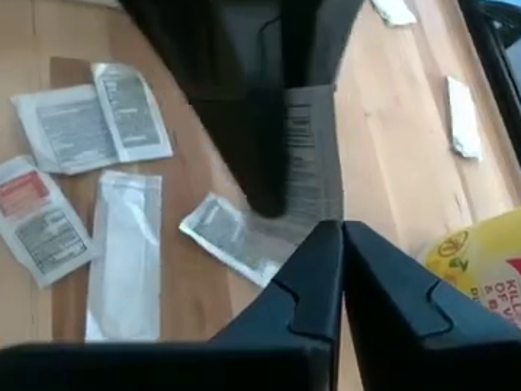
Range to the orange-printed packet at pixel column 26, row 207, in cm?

22.3 cm.

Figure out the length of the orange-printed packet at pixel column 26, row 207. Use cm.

6.1 cm.

